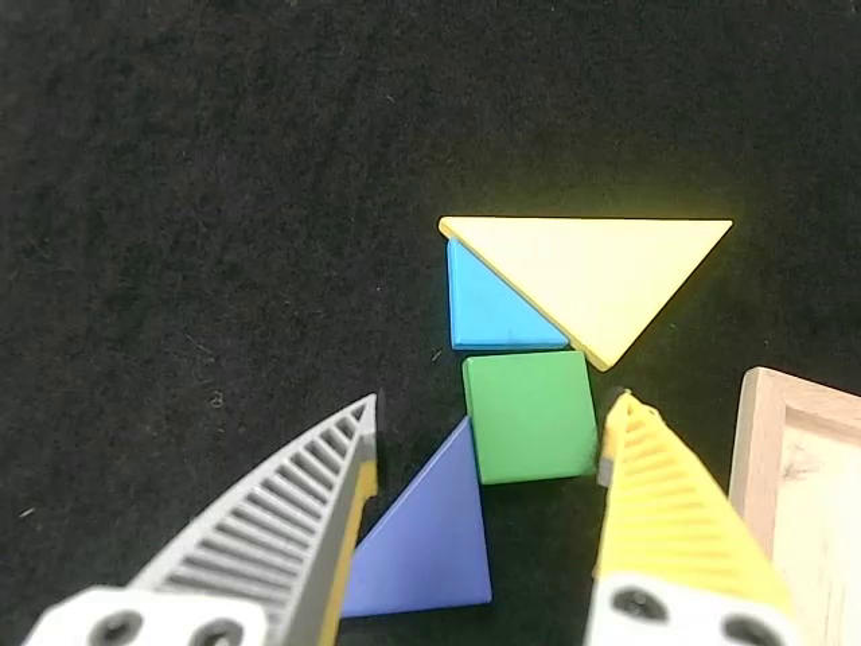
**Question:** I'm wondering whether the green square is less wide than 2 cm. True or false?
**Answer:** False.

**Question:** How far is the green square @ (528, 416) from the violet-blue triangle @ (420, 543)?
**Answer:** The Euclidean distance from the green square to the violet-blue triangle @ (420, 543) measures 4.5 cm.

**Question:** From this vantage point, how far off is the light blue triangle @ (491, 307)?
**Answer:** Seen from the camera, the light blue triangle @ (491, 307) lies at a depth of 18.3 cm.

